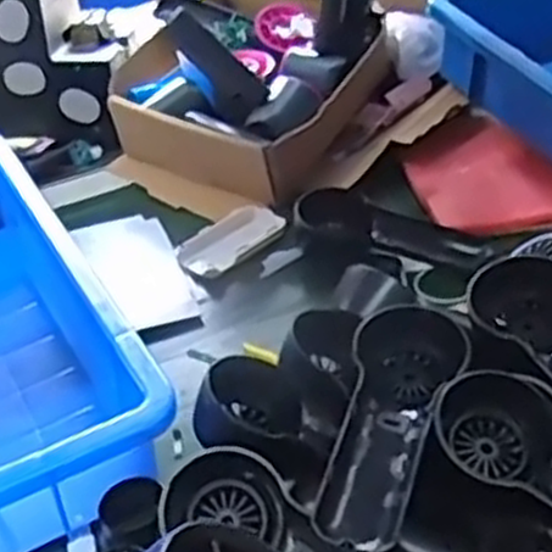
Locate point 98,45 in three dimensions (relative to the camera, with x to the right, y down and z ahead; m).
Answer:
(-0.170, -0.220, 0.885)

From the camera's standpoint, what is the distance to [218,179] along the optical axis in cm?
79.8

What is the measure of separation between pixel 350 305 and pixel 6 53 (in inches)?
18.08

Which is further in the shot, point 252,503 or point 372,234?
point 372,234

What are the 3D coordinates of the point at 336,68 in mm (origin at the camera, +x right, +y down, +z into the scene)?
(53, -181, 816)

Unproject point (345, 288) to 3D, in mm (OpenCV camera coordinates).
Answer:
(44, 7, 594)

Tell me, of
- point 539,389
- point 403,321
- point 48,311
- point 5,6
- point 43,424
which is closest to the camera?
point 539,389

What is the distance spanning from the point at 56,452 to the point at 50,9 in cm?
53.9

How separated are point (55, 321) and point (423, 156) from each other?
342mm

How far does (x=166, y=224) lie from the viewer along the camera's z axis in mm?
788

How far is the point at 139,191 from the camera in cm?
83.6

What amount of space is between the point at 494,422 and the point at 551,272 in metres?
0.10

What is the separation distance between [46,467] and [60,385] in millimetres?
152

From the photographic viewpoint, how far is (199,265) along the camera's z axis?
2.393 ft

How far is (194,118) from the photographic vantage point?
81.4cm

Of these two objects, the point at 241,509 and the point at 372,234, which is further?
the point at 372,234

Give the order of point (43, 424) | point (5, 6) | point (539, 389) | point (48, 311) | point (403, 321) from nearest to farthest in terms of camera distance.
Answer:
point (539, 389), point (403, 321), point (43, 424), point (48, 311), point (5, 6)

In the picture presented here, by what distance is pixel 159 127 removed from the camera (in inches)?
31.63

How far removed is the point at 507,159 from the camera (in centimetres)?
80.4

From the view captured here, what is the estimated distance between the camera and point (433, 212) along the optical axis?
760 millimetres

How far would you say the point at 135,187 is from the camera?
84.1 centimetres

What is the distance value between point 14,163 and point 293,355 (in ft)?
1.01

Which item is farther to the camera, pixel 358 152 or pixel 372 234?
pixel 358 152
